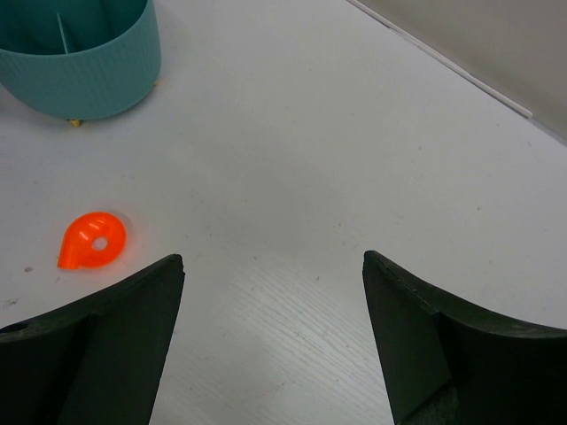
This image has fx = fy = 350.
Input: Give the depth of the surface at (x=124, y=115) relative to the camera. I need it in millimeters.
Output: 347 millimeters
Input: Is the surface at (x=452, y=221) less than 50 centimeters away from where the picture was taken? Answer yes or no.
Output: yes
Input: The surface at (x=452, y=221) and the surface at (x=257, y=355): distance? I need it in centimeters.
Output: 24.3 centimeters
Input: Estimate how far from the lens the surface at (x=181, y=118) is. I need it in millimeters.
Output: 358 millimeters
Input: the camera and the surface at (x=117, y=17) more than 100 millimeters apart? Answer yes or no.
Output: yes
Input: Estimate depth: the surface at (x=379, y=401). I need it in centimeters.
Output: 28.9 centimeters
